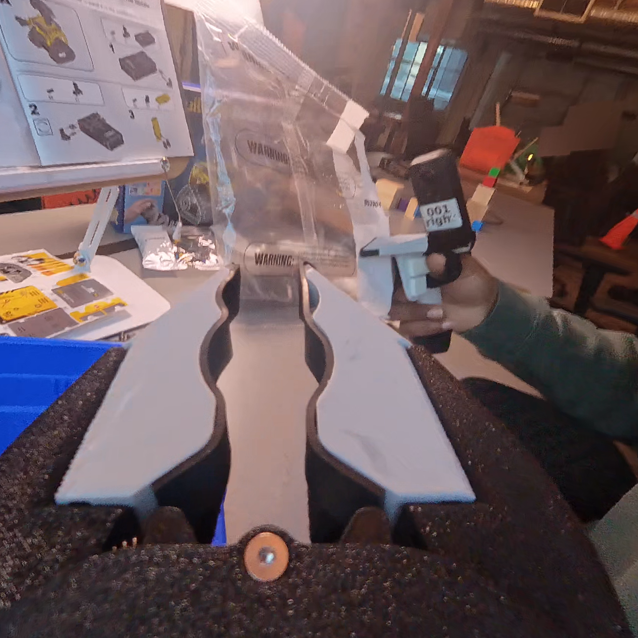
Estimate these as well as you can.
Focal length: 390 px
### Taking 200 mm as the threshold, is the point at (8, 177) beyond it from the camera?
yes

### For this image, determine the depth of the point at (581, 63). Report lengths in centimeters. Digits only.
495.9

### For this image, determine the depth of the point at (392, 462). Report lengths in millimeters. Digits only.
71

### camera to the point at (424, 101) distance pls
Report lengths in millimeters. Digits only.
3351

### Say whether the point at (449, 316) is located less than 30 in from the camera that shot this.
yes

